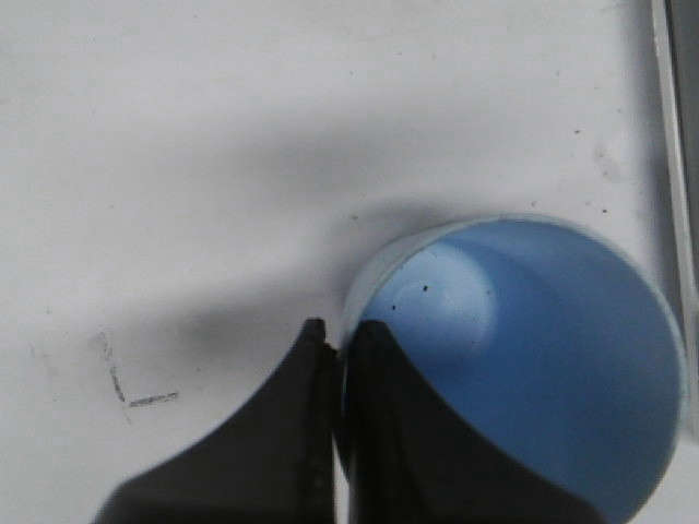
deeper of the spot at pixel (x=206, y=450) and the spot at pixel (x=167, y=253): The spot at pixel (x=167, y=253).
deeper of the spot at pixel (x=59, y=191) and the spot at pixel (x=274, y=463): The spot at pixel (x=59, y=191).
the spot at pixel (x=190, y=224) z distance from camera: 184 millimetres.
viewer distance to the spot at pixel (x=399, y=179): 190 millimetres.
